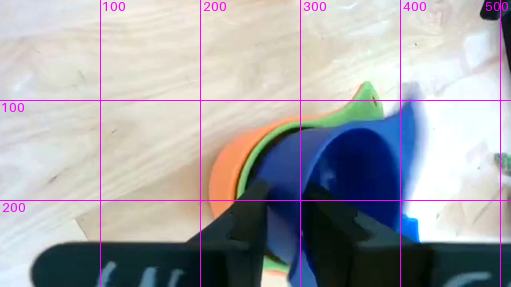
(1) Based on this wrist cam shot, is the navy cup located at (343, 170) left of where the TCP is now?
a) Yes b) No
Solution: b
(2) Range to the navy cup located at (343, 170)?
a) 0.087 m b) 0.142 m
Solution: b
